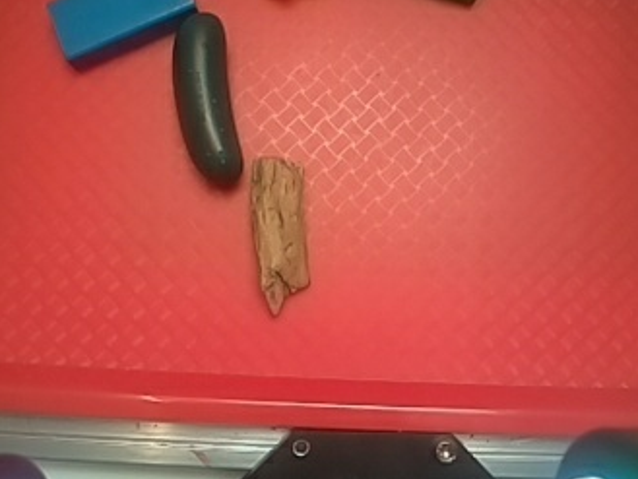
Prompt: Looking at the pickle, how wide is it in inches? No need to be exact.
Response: Probably around 1in.

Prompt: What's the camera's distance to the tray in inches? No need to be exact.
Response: I'd estimate 11in.

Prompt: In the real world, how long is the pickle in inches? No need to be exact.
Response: I'd put the pickle at 3in.

